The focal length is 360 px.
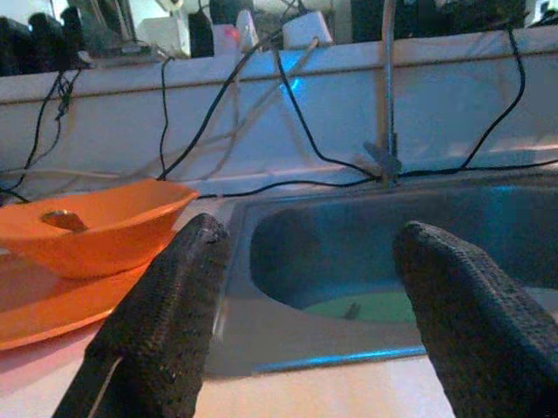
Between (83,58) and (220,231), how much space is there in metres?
0.574

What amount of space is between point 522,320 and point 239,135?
601mm

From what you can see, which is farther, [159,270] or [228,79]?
[228,79]

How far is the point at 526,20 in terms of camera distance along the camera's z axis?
62.6cm

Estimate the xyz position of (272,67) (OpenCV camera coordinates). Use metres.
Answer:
(-0.016, -0.234, 0.576)

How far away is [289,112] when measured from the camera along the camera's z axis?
620 millimetres

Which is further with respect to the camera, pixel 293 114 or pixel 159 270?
pixel 293 114

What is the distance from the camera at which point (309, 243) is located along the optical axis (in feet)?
1.880

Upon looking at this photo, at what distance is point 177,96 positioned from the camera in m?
0.589

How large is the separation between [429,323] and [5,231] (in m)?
0.369

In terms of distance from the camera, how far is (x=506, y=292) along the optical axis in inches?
2.62

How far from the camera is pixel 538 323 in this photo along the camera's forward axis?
6.0 cm

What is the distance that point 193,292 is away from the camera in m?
0.073

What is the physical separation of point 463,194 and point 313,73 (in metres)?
0.320

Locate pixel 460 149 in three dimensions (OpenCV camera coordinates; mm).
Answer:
(337, -115, 661)

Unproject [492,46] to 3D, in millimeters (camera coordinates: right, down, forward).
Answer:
(352, -275, 584)

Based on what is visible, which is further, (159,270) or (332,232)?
(332,232)

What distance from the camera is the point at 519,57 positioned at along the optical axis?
0.579 meters

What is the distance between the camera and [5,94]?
573mm

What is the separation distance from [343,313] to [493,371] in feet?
1.658

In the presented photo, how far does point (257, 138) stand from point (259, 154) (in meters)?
0.028
